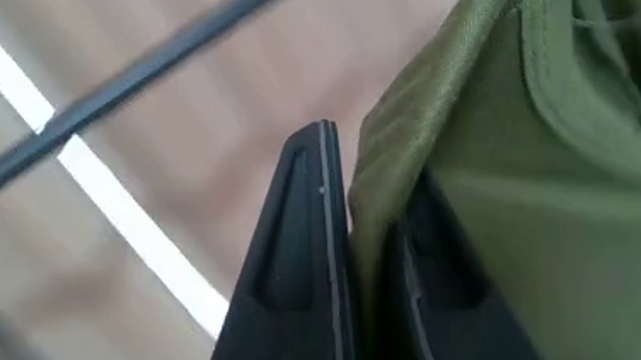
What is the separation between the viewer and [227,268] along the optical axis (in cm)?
86.4

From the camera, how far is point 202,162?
783mm

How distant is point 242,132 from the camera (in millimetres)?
791

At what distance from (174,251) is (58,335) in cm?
20.2

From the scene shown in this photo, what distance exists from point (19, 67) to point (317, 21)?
1.269 ft

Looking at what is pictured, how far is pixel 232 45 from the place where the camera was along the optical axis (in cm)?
73.9

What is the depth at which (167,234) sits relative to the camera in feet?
2.63

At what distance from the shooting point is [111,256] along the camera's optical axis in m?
0.78

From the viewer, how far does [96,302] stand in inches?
31.53

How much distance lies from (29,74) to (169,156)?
202mm

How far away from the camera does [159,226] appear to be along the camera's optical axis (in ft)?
2.60

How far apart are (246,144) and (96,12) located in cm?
26.5

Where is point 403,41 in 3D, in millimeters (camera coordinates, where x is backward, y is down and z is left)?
(-840, -210, -126)

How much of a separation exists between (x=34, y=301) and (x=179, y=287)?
200 millimetres

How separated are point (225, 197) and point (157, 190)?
3.97 inches

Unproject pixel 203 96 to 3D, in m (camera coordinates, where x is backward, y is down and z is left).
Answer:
(-0.749, -0.114, 0.158)

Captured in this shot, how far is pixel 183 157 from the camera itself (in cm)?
76.9

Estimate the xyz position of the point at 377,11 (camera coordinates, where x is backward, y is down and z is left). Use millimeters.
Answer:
(-804, -247, -83)
